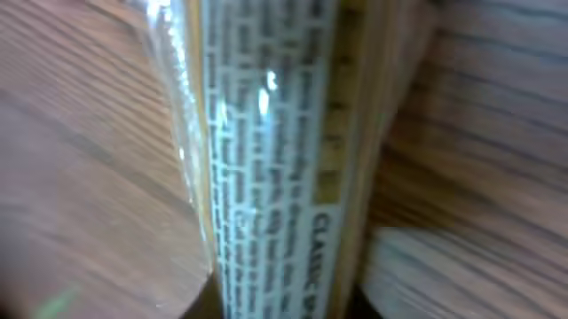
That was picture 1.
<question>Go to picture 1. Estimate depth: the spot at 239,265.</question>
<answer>About 0.057m from the camera.</answer>
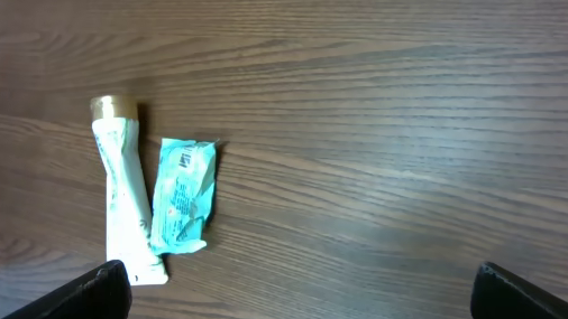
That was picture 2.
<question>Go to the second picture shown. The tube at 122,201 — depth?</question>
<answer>About 0.397m.</answer>
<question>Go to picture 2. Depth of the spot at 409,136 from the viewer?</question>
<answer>Maybe 0.332m.</answer>
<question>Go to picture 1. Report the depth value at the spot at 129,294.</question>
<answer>Estimated at 0.186m.</answer>
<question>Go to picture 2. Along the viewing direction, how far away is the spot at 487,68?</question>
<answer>About 0.312m from the camera.</answer>
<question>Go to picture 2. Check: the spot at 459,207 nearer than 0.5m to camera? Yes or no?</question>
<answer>Yes.</answer>
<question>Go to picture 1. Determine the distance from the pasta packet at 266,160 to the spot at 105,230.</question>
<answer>I'd say 0.166m.</answer>
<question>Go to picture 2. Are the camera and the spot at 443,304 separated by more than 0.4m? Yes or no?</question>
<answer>No.</answer>
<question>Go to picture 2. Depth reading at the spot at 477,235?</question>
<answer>0.307m from the camera.</answer>
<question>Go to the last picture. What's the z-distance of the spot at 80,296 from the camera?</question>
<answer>Looks like 0.078m.</answer>
